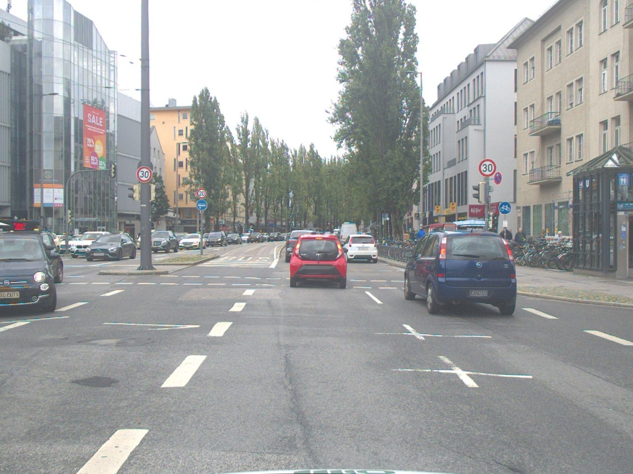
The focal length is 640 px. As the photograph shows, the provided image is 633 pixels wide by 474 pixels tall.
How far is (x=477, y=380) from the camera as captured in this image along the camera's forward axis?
22.0 feet

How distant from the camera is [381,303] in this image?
46.0 feet

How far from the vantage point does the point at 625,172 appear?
2105 centimetres

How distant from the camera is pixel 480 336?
9.47m

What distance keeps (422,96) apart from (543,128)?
9967mm

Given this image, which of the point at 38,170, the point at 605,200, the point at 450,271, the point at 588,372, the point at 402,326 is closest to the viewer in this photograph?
the point at 588,372

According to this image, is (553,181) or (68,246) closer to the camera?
(68,246)

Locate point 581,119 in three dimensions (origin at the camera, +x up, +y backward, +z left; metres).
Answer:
(8.07, -46.10, -19.10)

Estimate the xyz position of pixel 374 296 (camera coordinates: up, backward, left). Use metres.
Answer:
(-1.37, -15.30, -1.39)

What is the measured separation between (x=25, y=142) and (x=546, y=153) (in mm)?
54711

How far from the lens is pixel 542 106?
53600 mm

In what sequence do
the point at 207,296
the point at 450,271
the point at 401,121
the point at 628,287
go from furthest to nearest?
the point at 401,121, the point at 628,287, the point at 207,296, the point at 450,271

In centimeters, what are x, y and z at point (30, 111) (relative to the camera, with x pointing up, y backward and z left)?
(1273, -6764, 3046)

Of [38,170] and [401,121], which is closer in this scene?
[401,121]

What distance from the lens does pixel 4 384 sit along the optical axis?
645 centimetres

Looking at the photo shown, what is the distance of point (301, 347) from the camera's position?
864cm

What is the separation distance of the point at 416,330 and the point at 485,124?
62353 mm

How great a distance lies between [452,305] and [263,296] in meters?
4.72

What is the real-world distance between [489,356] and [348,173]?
5916 cm

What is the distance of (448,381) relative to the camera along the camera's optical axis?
6.66 metres

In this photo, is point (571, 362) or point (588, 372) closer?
point (588, 372)

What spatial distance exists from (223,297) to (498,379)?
9.08m

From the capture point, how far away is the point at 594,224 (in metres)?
22.0
